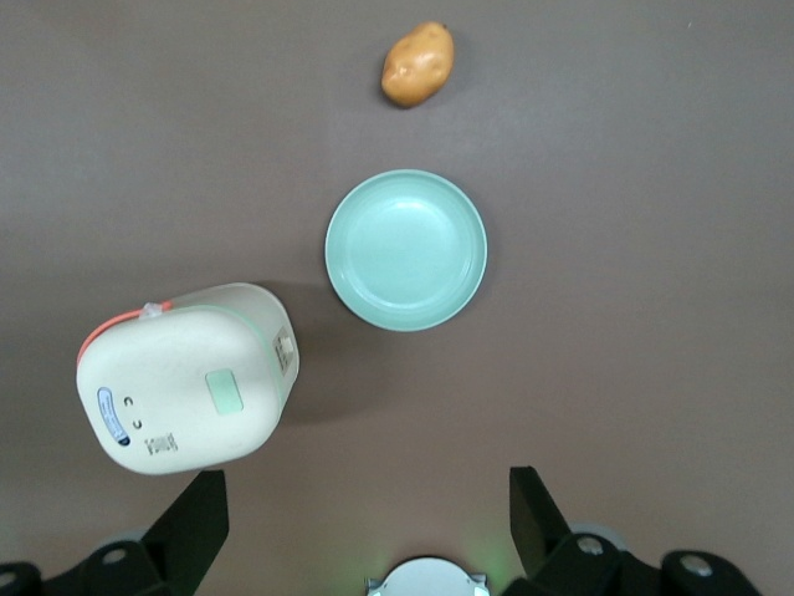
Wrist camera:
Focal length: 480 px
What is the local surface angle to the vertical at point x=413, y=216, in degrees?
89

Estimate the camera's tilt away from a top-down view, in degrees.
14

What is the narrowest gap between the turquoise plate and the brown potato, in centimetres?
7.0

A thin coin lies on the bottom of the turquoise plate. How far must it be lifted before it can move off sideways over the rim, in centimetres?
1.6

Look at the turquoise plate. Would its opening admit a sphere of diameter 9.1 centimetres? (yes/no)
Yes

